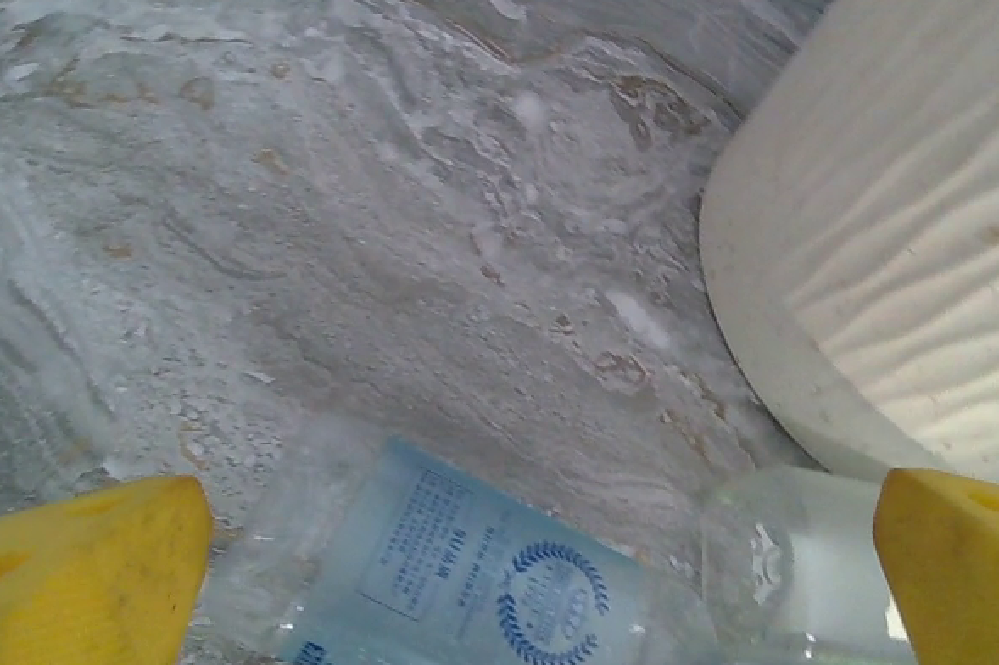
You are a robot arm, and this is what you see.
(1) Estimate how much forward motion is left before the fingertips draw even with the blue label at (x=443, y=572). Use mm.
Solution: Approx. 41 millimeters
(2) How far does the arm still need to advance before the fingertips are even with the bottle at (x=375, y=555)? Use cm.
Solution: Approx. 4.1 centimeters
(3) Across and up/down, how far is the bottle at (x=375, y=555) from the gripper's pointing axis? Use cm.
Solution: Left 3.8 centimeters, down 5.8 centimeters
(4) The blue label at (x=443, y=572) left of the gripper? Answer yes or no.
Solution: Yes
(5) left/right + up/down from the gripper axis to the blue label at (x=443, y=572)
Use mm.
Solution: Left 22 millimeters, down 63 millimeters
